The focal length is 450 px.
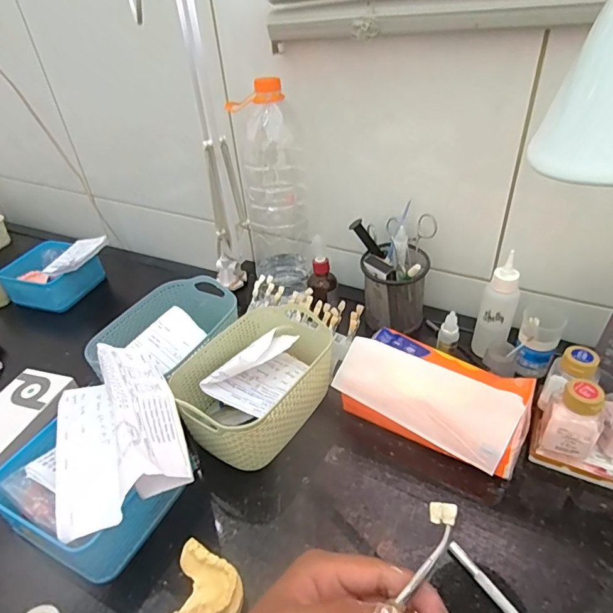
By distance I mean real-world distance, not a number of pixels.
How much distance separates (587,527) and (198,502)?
34.4 centimetres

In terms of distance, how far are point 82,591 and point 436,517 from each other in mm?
312

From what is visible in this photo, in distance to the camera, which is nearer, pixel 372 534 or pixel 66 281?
pixel 372 534

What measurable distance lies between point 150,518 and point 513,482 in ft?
1.099

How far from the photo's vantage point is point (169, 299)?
573 mm

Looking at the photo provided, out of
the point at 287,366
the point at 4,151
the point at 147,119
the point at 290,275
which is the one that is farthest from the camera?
the point at 4,151

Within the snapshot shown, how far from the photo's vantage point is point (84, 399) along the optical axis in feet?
1.459

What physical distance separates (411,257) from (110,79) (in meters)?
0.753

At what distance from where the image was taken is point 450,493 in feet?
1.358

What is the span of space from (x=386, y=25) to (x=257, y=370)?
38.9 cm

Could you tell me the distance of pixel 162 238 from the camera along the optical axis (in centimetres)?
99.2

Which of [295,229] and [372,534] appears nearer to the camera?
[372,534]

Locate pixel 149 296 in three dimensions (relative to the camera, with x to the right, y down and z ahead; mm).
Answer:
(-197, -12, 563)

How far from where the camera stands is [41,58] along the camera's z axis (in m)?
0.821

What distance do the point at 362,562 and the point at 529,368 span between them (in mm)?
375

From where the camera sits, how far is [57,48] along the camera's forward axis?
2.716 ft

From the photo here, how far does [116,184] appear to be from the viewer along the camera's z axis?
1.061 metres

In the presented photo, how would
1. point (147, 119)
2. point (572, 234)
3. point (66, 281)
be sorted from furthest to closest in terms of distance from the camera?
1. point (147, 119)
2. point (66, 281)
3. point (572, 234)

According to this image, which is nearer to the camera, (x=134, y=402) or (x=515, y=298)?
(x=134, y=402)

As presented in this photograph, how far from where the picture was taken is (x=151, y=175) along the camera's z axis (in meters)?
1.083

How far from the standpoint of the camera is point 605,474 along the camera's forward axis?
0.407 m

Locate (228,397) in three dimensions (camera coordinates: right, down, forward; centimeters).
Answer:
(-8.1, 9.5, 46.5)

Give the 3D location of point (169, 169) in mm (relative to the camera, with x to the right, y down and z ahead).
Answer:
(-332, -333, 1086)
